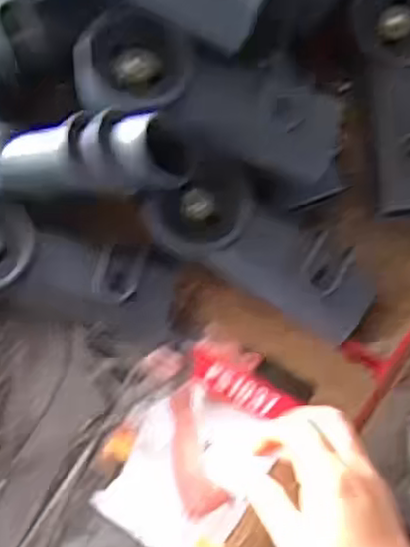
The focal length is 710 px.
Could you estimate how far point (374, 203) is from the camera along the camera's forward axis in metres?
0.519

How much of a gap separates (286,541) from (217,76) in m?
0.280

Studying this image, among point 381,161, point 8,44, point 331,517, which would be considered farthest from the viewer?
point 381,161

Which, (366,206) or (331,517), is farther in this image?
(366,206)

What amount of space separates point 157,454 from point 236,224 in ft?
0.539

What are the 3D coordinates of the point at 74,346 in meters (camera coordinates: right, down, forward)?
(-0.094, 0.053, 0.507)

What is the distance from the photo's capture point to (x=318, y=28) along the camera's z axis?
55.1 centimetres

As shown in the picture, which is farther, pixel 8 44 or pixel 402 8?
pixel 402 8

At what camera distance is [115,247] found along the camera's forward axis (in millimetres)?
480

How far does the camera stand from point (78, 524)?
46.8cm

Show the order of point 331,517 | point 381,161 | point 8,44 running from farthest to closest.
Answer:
point 381,161 > point 8,44 > point 331,517

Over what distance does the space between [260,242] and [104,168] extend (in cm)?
11.9

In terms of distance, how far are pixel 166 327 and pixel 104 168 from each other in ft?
0.444

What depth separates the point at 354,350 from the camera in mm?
499

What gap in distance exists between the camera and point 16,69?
47.1 centimetres

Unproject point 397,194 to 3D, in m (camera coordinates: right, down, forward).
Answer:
(0.131, -0.052, 0.510)

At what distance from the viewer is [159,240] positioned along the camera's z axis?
0.479m

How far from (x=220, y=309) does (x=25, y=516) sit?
0.658 ft

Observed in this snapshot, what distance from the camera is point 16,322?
1.677 ft

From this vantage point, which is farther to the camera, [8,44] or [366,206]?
[366,206]

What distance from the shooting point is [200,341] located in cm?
50.7

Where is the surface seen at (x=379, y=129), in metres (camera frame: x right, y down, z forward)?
(0.119, -0.097, 0.520)

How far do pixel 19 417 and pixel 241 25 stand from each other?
29.0cm
